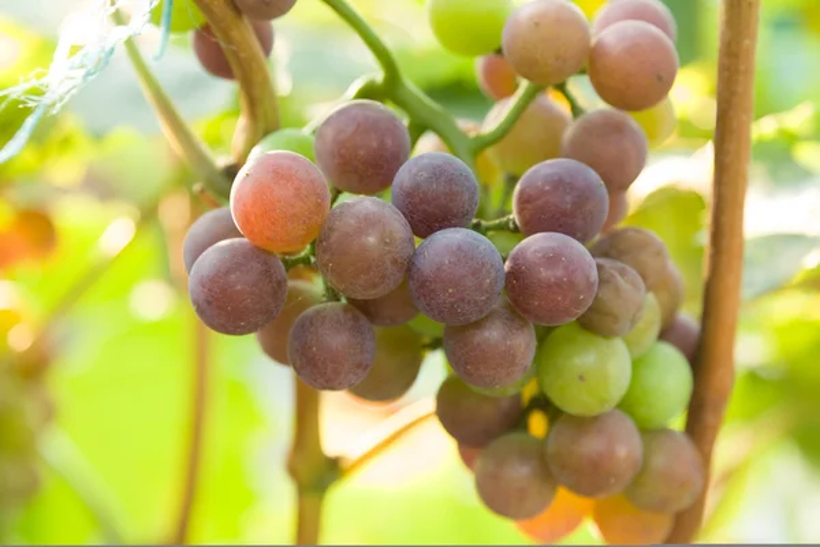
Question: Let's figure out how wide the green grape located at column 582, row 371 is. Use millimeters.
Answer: 18 mm

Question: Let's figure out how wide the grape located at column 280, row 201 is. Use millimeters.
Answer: 18 mm

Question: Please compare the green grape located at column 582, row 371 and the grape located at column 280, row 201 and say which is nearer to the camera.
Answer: the grape

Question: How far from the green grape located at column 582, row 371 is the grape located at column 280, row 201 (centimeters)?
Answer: 8.2 cm

